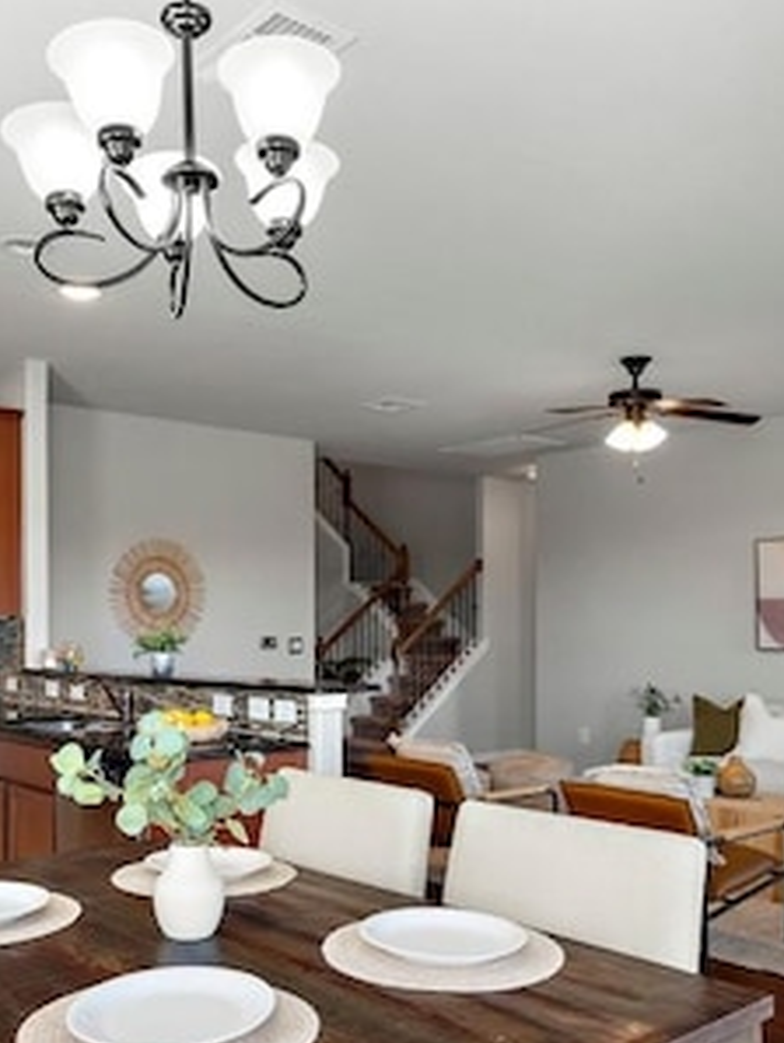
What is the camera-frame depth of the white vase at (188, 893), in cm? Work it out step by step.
Edges: (188, 845), (188, 943)
True span parallel to the image plane ≈ 16.5 cm
Apparent span = 943 - 845 = 98 px
Focal length ≈ 1070 px
Depth = focal length * true span / apparent span = 1070 * 16.5 / 98 = 180.2 cm
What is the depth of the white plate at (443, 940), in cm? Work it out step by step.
Edges: (359, 935), (530, 935)
True span parallel to the image plane ≈ 28.7 cm
Apparent span = 530 - 359 = 171 px
Depth = focal length * true span / apparent span = 1070 * 28.7 / 171 = 179.6 cm
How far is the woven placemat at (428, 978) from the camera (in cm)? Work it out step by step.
Edges: (320, 953), (564, 966)
True span parallel to the image plane ≈ 38.0 cm
Apparent span = sqrt((564 - 320)^2 + (966 - 953)^2) = 244 px
Depth = focal length * true span / apparent span = 1070 * 38.0 / 244 = 166.6 cm
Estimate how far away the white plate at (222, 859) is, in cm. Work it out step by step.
Edges: (140, 864), (273, 864)
True span parallel to the image plane ≈ 28.5 cm
Apparent span = 273 - 140 = 133 px
Depth = focal length * true span / apparent span = 1070 * 28.5 / 133 = 229.3 cm
